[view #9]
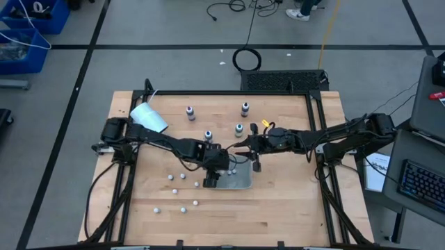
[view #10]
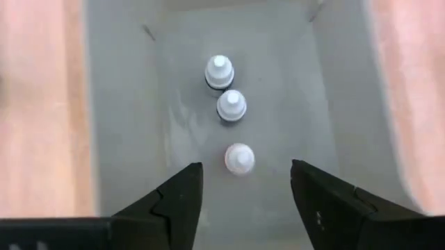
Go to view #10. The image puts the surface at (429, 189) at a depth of 162 millimeters.
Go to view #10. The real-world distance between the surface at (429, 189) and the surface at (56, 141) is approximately 277 millimeters.
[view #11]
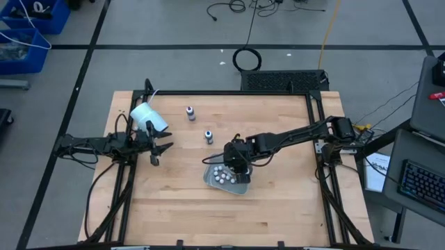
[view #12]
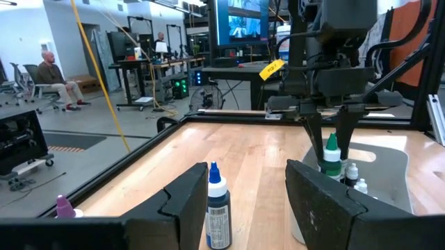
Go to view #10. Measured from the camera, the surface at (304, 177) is 89 millimeters away.
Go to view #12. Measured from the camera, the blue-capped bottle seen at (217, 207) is 276 millimeters away.
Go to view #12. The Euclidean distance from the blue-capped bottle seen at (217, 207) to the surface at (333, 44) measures 248 millimeters.
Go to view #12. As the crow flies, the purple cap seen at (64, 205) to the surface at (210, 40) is 1196 millimeters.
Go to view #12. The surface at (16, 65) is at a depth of 4331 millimeters.
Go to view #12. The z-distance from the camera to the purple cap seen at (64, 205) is 223 millimeters.
